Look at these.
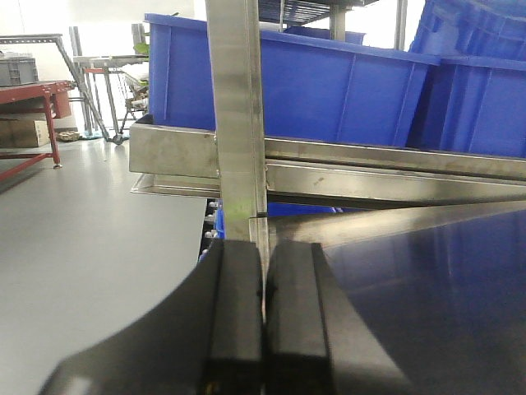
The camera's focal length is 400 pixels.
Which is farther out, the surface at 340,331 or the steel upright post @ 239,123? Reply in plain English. Seen from the camera, of the surface at 340,331 and the steel upright post @ 239,123 the further one is the steel upright post @ 239,123.
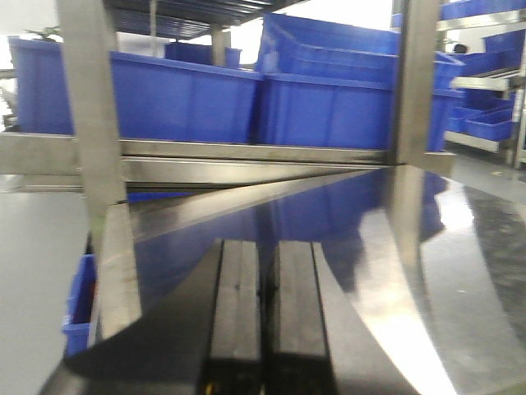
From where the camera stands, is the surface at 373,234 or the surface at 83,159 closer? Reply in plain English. Of the two, the surface at 373,234 and the surface at 83,159, the one nearest the camera is the surface at 373,234.
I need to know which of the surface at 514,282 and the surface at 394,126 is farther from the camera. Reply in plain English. In this photo, of the surface at 514,282 and the surface at 394,126, the more distant one is the surface at 394,126.
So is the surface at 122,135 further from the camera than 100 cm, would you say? no
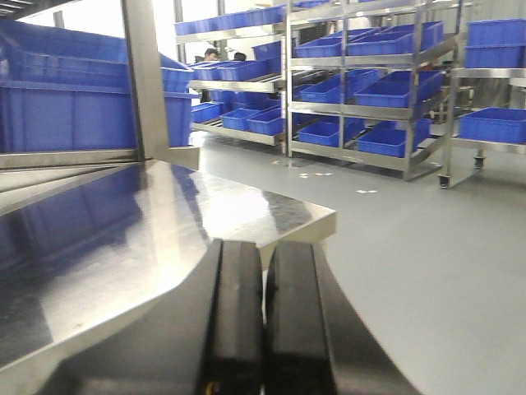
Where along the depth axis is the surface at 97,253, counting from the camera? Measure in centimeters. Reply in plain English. The image puts the surface at 97,253 at a depth of 44.6 cm.
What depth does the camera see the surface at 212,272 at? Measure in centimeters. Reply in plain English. The estimated depth of the surface at 212,272 from the camera is 10.2 cm.
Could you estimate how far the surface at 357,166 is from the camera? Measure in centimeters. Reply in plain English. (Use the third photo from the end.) Looking through the camera, the surface at 357,166 is about 58.7 cm away.
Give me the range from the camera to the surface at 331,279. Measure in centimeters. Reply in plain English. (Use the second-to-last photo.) Seen from the camera, the surface at 331,279 lies at a depth of 9.7 cm.
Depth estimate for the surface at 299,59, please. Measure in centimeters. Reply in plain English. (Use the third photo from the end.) Measured from the camera, the surface at 299,59 is 62.1 cm away.
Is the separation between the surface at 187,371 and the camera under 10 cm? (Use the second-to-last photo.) yes
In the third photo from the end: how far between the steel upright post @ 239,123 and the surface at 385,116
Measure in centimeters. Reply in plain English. In the real scene, the steel upright post @ 239,123 and the surface at 385,116 are separated by 28.8 cm, point to point.
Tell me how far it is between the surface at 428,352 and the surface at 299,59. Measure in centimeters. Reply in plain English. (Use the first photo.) The surface at 428,352 and the surface at 299,59 sit about 45.0 cm from each other.
